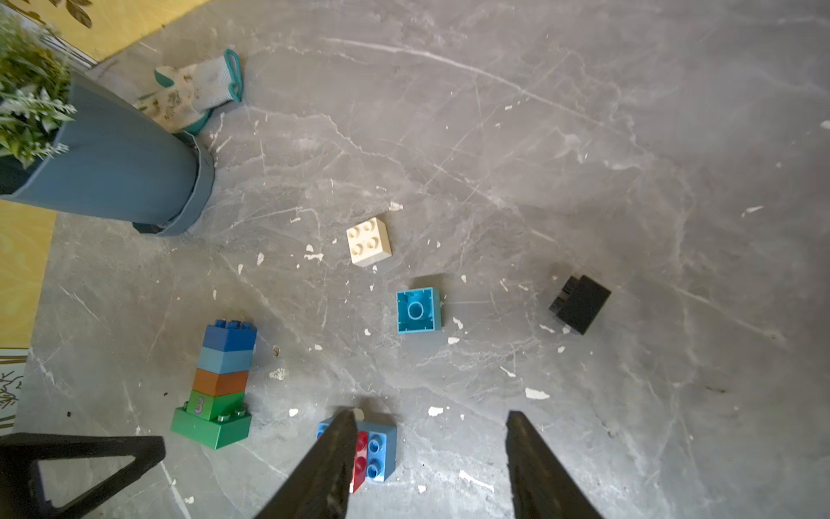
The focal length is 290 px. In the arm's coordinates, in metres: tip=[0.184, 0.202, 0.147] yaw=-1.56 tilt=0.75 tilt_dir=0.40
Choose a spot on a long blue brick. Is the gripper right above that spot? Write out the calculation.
Long blue brick: at (217, 361)
Going straight down, the gripper lands at: (487, 372)
Error right in the picture ≈ -0.246 m
Error up in the picture ≈ 0.000 m
Picture right, in the arm's axes = (cos(yaw), sin(yaw)) = (cos(-1.56), sin(-1.56)) = (0.011, -1.000)
Picture up, in the arm's axes = (-sin(yaw), cos(yaw)) = (1.000, 0.011)
Move = error right × picture right + error up × picture up = -0.246 × (0.011, -1.000) + 0.000 × (1.000, 0.011) = (-0.003, 0.246) m
Target = tip + move = (0.184, 0.202) + (-0.003, 0.246) = (0.181, 0.448) m
Distance to move = √((-0.003)² + 0.246²) = 0.246 m
Lined up (within 0.02 m)? 0.246 ≥ 0.02, so no
